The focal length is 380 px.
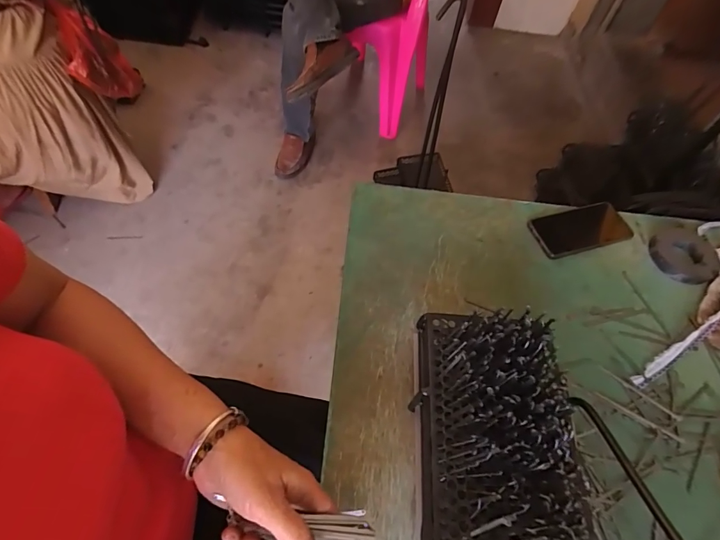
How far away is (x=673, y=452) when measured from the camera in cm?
46.1

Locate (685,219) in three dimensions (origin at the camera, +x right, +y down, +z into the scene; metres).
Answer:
(0.560, -0.088, 0.662)

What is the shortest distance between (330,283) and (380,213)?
2.164 ft

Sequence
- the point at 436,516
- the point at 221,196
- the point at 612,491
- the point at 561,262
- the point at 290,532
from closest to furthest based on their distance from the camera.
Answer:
the point at 290,532 → the point at 436,516 → the point at 612,491 → the point at 561,262 → the point at 221,196

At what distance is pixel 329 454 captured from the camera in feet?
1.400

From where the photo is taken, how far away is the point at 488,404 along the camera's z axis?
0.351 metres

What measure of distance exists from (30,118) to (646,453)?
1441 millimetres

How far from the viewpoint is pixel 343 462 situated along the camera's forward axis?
16.61 inches

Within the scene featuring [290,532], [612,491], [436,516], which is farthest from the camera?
[612,491]

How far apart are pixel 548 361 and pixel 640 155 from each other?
1.235 meters

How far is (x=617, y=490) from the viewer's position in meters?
0.430

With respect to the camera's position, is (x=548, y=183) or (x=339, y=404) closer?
(x=339, y=404)

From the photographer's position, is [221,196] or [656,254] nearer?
[656,254]

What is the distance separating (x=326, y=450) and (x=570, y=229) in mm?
501

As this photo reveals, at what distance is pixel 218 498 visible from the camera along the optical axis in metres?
0.299

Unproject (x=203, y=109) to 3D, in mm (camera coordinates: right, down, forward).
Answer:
(-697, -719, 1713)

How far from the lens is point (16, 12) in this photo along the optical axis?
0.917 m

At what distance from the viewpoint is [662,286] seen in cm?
59.1

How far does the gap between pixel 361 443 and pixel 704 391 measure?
459mm

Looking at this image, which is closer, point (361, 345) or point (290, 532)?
point (290, 532)

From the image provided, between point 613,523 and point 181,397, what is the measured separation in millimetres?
462

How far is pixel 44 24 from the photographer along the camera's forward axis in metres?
0.960

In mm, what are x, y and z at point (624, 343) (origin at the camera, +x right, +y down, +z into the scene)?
(368, 102, 534)
